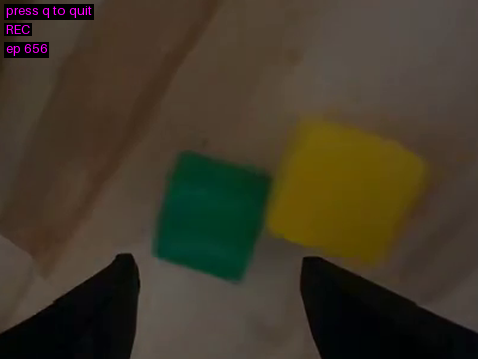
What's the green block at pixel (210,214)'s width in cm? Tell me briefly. Approximately 2.9 cm.
